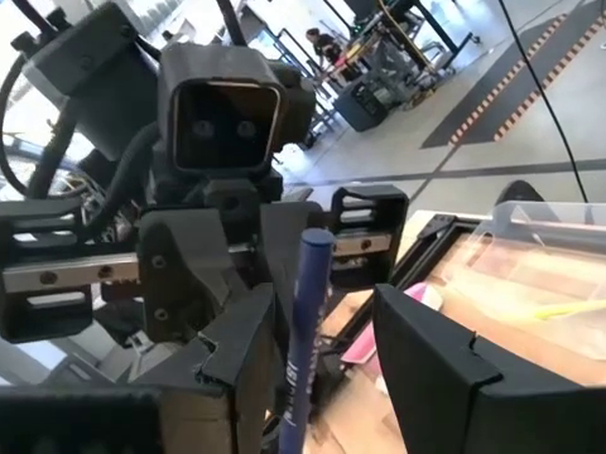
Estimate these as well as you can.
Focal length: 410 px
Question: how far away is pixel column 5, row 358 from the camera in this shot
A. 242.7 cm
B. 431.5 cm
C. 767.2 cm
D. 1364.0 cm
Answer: B

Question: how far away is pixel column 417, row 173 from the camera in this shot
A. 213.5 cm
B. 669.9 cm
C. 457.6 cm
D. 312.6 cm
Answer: D

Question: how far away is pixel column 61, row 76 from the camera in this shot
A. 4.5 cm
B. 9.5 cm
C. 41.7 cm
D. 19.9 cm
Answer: D

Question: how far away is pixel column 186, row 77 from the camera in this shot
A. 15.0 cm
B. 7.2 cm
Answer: A

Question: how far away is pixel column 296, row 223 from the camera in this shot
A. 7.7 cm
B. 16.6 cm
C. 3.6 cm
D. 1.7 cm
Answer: B

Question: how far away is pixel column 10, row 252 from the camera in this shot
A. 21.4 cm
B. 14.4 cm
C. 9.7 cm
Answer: B

